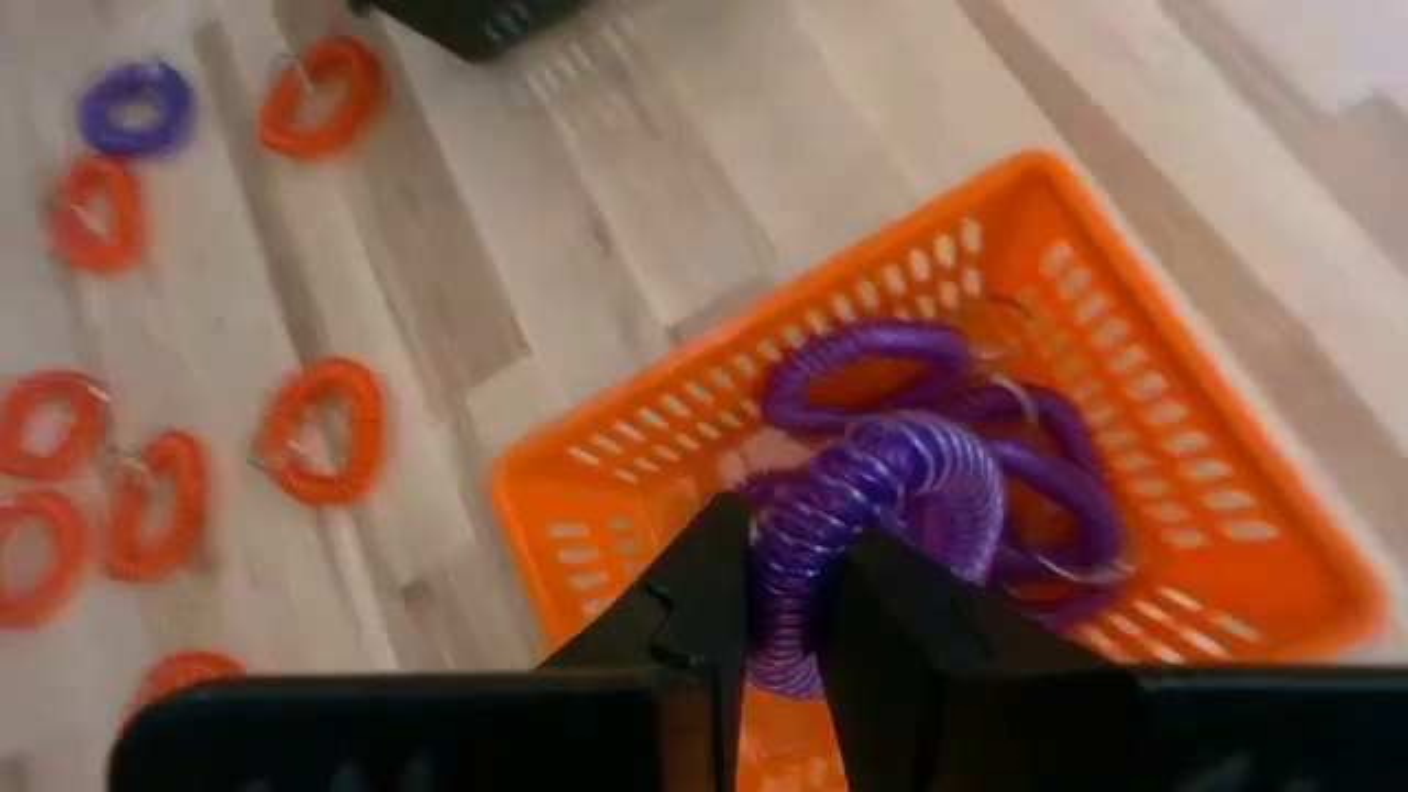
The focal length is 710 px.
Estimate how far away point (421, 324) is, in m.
0.261
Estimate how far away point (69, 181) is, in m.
0.324
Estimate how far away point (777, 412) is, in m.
0.192
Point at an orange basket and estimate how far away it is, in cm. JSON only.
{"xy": [1255, 590], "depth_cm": 14.8}
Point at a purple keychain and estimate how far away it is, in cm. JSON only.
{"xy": [144, 80], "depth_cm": 32.5}
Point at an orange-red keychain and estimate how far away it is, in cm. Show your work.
Location: (339, 377)
Edge pixels: (295, 497), (360, 366)
Size in pixels = √((360 − 295)² + (497 − 366)²) = 146 px
True size ≈ 5.3 cm
Distance from the camera = focal length × true size ÷ size in pixels = 710 × 5.3 ÷ 146 = 25.8 cm
